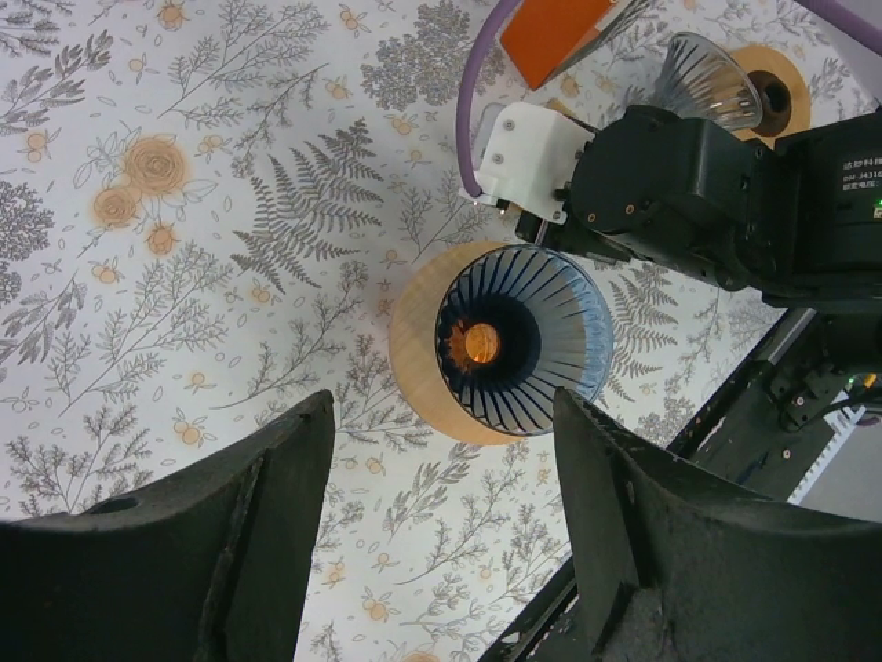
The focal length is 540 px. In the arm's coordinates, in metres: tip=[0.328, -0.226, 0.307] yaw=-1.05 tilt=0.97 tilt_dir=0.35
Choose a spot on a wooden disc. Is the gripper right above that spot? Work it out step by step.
Wooden disc: at (427, 393)
Spot straight below the gripper: (359, 386)
Error right in the picture ~ 0.025 m
Error up in the picture ~ -0.002 m
Picture right, in the arm's axes = (cos(yaw), sin(yaw)) = (cos(-1.05), sin(-1.05)) = (0.498, -0.867)
Picture up, in the arm's axes = (-sin(yaw), cos(yaw)) = (0.867, 0.498)
Move = error right * picture right + error up * picture up = 0.025 * (0.498, -0.867) + (-0.002) * (0.867, 0.498) = (0.011, -0.023) m
New position = tip + move = (0.328, -0.226) + (0.011, -0.023) = (0.339, -0.249) m
Distance to move = sqrt(0.011**2 + (-0.023)**2) = 0.025 m
Lined up (within 0.02 m)? 0.025 >= 0.02, so no
